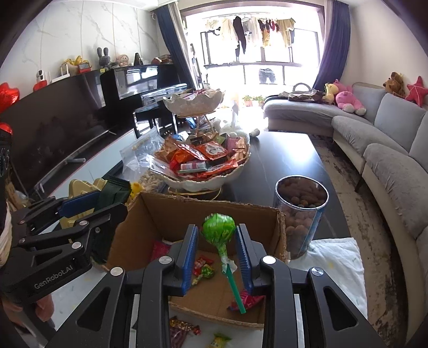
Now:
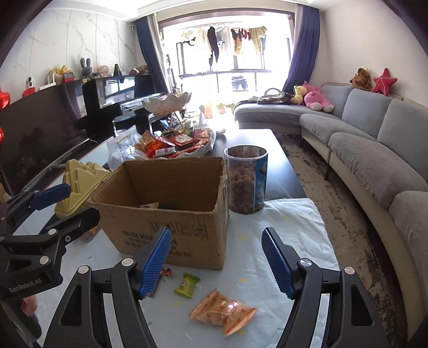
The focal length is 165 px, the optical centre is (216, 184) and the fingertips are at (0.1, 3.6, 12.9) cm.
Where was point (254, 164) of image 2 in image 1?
[314, 214]
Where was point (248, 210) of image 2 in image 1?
[292, 256]
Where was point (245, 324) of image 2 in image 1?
out of view
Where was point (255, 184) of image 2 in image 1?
[308, 233]
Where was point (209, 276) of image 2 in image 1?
[241, 335]
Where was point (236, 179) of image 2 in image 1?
[286, 226]
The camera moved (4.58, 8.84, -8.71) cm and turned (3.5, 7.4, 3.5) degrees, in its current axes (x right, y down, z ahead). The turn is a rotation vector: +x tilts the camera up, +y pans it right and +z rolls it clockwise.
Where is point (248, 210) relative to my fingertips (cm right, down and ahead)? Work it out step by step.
In image 1: (292, 256)
Lens distortion: too large to triangulate
Estimated depth ≈ 37.0 cm
Right of the camera ≈ 7.4 cm
Down from the camera ≈ 5.8 cm
From the fingertips = (right, down, depth) − fingertips = (7.4, 5.8, 37.0) − (0.1, 3.6, 12.9) = (7.3, 2.2, 24.1) cm
Between the fingers? no
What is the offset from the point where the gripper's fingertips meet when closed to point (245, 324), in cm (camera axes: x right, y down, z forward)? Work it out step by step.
In image 1: out of view, so can't triangulate
Estimated depth ≈ 15.9 cm
Right of the camera ≈ 3.9 cm
Down from the camera ≈ 18.7 cm
From the fingertips = (right, down, depth) − fingertips = (3.9, 18.7, 15.9) − (0.1, 3.6, 12.9) = (3.8, 15.1, 3.0) cm
Between the fingers? no
